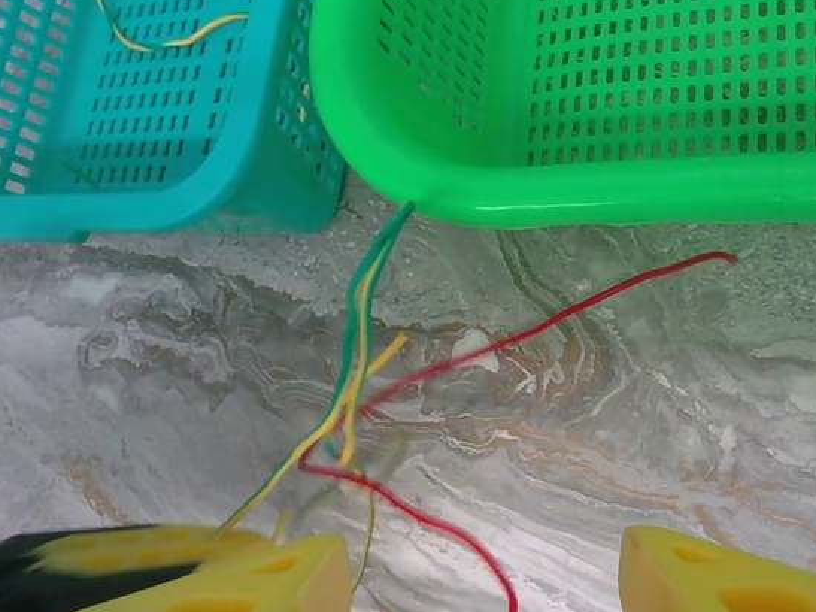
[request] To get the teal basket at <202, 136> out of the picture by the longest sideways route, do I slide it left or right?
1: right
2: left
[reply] 1
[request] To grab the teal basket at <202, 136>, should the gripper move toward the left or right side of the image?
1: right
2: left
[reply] 2
